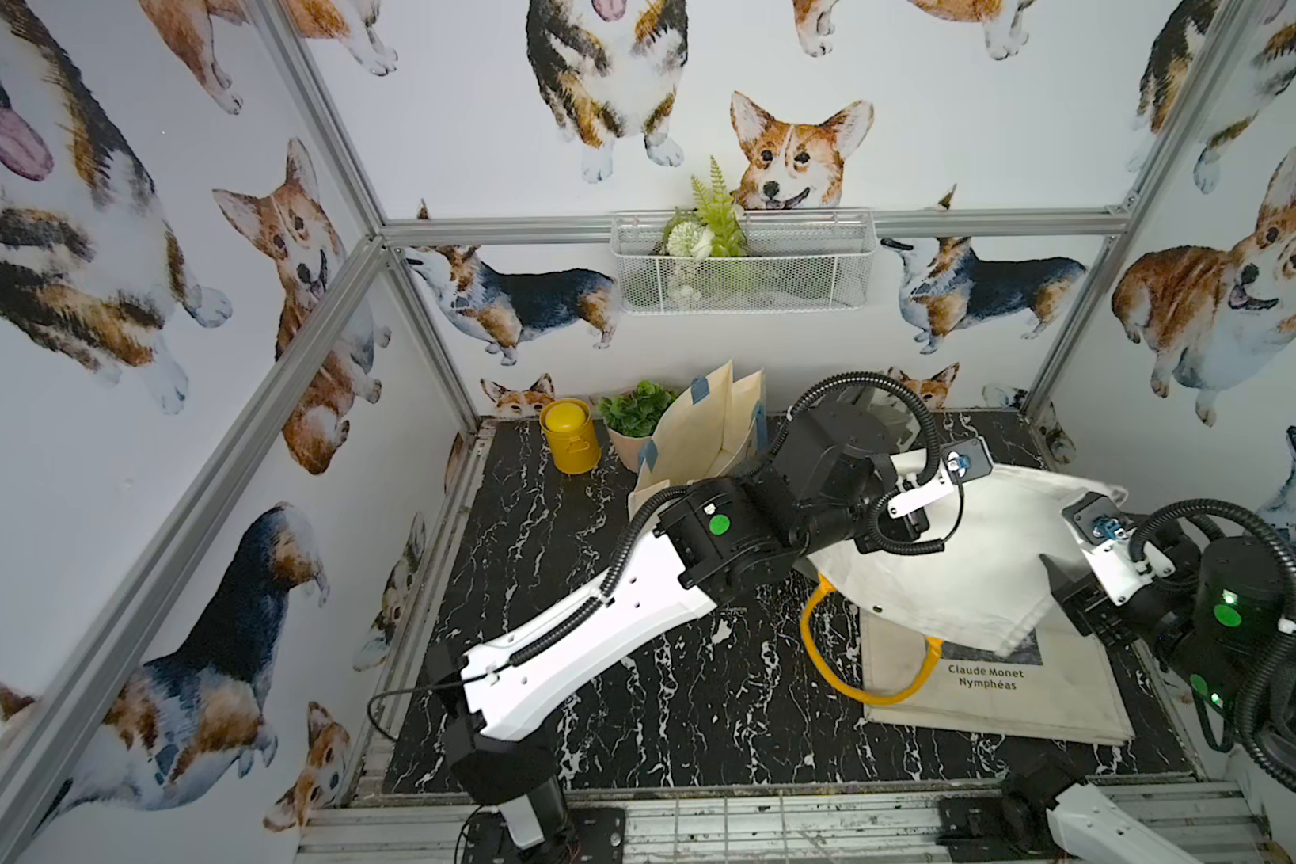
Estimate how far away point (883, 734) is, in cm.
83.9
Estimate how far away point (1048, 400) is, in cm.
122.9
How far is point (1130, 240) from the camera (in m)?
0.95
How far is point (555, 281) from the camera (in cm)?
102.4
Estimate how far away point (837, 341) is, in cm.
115.0
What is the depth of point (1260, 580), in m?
0.36
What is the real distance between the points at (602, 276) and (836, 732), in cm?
82.0
